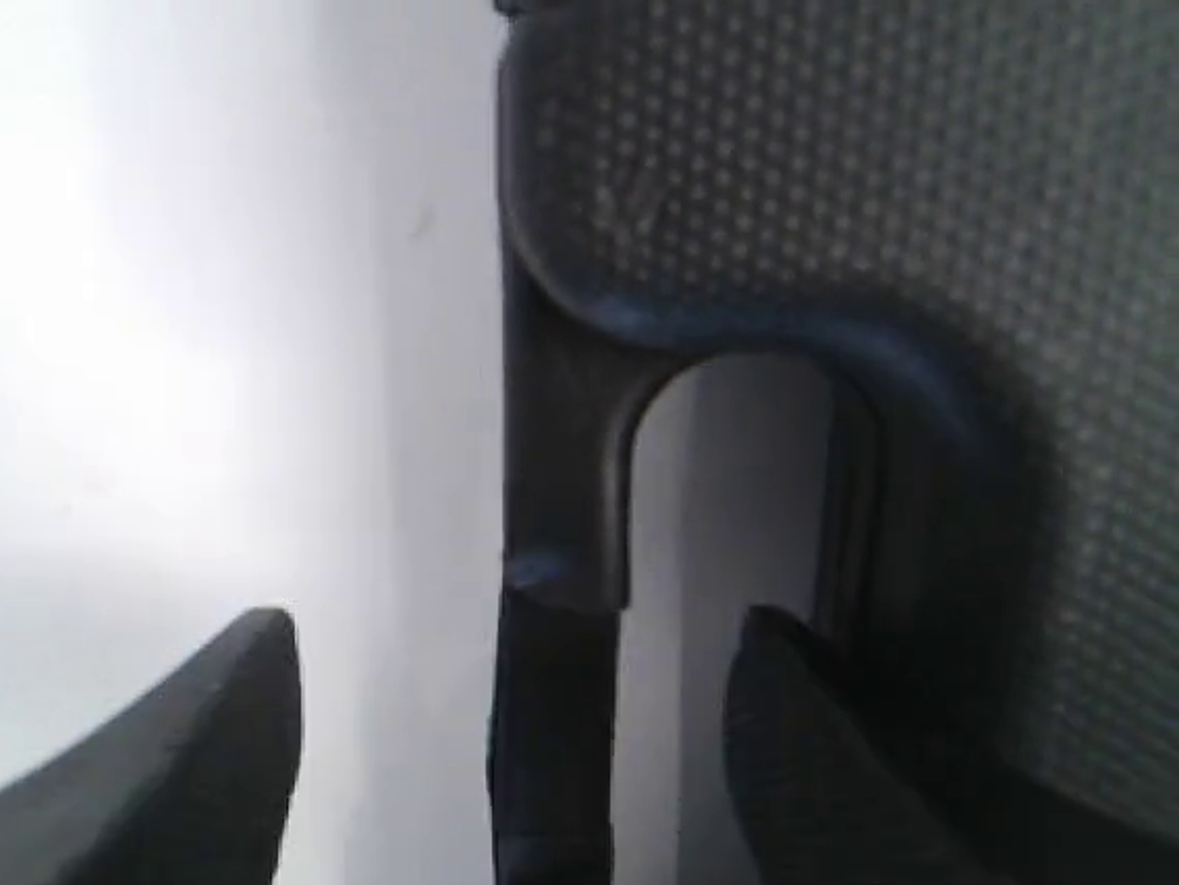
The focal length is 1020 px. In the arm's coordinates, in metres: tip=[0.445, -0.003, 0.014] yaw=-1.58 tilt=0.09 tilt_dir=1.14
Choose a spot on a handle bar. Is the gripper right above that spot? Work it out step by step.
Handle bar: pixel (557, 522)
Going straight down, the gripper lands at: (525, 725)
Error right in the picture ≈ 0.003 m
Error up in the picture ≈ 0.027 m
Picture right, in the arm's axes = (cos(yaw), sin(yaw)) = (cos(-1.58), sin(-1.58)) = (-0.009, -1.000)
Picture up, in the arm's axes = (-sin(yaw), cos(yaw)) = (1.000, -0.009)
Move = error right · picture right + error up · picture up = 0.003 · (-0.009, -1.000) + 0.027 · (1.000, -0.009) = (0.027, -0.003) m
Goal = tip + move = (0.445, -0.003) + (0.027, -0.003) = (0.472, -0.006) m
Length of the move = √(0.027² + (-0.003)²) = 0.027 m
Lined up (within 0.02 m)? 0.027 ≥ 0.02, so no
